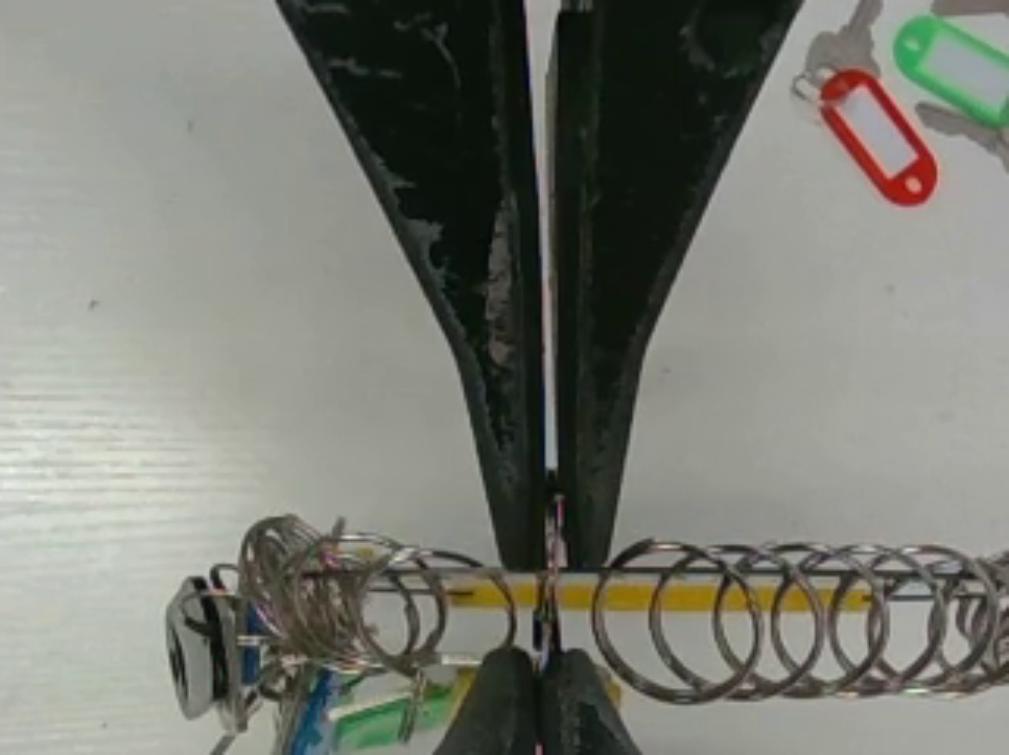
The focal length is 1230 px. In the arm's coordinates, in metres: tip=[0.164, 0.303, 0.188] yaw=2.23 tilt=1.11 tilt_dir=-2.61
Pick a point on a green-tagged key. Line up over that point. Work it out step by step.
Green-tagged key: pixel (938, 57)
Where the gripper would land: (383, 736)
Gap right in the image ≈ 0.173 m
Gap up in the image ≈ 0.219 m
Image right, in the arm's axes = (cos(yaw), sin(yaw)) = (cos(2.23), sin(2.23)) = (-0.612, 0.790)
Image up, in the arm's axes = (-sin(yaw), cos(yaw)) = (-0.790, -0.612)
Move = gap right * image right + gap up * image up = 0.173 * (-0.612, 0.790) + 0.219 * (-0.790, -0.612) = (-0.279, 0.003) m
Target = tip + move = (0.164, 0.303) + (-0.279, 0.003) = (-0.115, 0.306) m
Length of the move = sqrt((-0.279)^2 + 0.003^2) = 0.279 m
Lined up already (within 0.02 m)? 0.279 >= 0.02, so no
